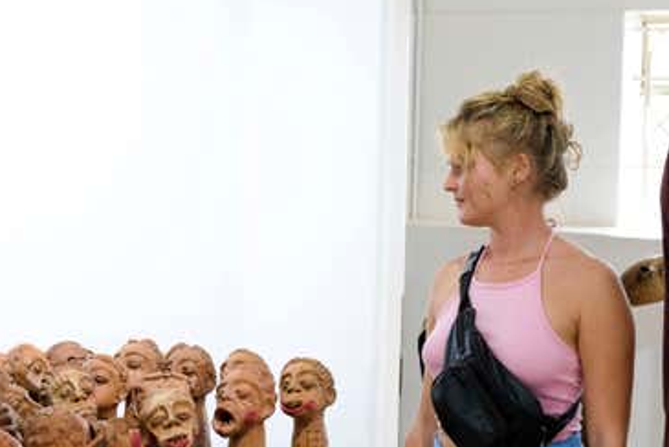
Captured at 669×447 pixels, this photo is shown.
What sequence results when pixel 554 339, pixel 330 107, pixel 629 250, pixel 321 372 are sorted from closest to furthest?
pixel 554 339
pixel 321 372
pixel 330 107
pixel 629 250

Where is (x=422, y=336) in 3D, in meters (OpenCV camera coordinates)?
(0.16, 0.20, 2.66)

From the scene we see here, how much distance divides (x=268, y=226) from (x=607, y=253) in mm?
2348

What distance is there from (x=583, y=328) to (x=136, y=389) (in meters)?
0.87

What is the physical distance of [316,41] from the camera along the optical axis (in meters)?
4.38

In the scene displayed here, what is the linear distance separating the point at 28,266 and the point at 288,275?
107 centimetres

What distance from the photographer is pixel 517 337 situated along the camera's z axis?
7.85ft

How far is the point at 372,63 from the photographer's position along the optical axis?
4306 mm

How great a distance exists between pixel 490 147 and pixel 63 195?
1532 mm

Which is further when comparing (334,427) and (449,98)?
(449,98)

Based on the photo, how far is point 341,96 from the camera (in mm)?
4348

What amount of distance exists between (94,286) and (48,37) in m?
0.63

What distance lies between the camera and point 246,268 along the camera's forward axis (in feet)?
14.7

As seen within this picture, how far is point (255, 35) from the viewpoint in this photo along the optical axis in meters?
4.45

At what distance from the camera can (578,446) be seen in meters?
2.46

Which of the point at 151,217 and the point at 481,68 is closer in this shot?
the point at 151,217

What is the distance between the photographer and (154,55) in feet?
13.3

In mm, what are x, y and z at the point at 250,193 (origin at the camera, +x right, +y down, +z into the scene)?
(-250, -90, 4474)

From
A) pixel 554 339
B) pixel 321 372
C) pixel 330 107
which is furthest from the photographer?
pixel 330 107

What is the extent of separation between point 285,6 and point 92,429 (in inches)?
84.8

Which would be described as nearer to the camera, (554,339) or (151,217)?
(554,339)

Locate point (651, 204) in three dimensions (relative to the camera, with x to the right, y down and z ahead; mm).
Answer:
(1477, -90, 6956)

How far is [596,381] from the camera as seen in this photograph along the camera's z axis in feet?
7.77
